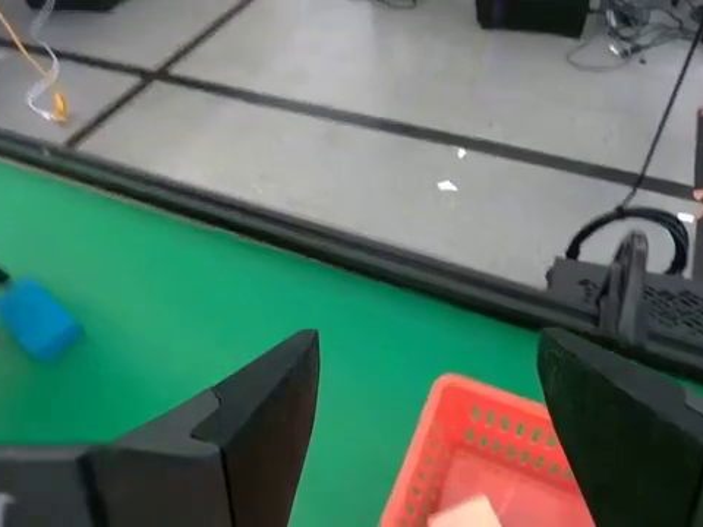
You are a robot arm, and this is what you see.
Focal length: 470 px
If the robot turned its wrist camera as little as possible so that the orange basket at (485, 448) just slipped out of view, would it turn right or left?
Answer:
left
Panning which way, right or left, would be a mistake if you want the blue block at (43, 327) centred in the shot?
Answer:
right
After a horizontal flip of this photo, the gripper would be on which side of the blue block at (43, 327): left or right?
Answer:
left
